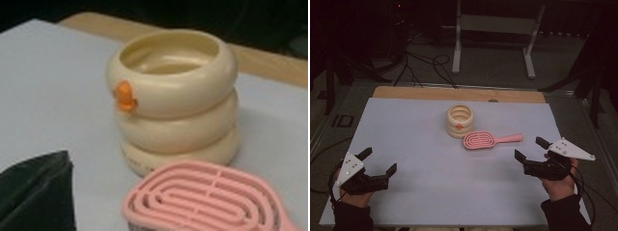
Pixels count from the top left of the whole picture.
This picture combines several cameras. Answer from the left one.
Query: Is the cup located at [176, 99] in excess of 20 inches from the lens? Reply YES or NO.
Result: NO.
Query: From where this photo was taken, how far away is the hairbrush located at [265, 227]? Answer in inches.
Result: 11.1 inches.
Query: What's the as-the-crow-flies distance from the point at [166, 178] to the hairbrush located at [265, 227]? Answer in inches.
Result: 3.5 inches.
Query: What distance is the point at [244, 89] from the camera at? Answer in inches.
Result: 19.0 inches.
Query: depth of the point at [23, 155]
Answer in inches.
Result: 17.1 inches.
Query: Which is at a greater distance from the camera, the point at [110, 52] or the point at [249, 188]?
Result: The point at [110, 52].
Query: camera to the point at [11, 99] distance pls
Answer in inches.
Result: 20.8 inches.
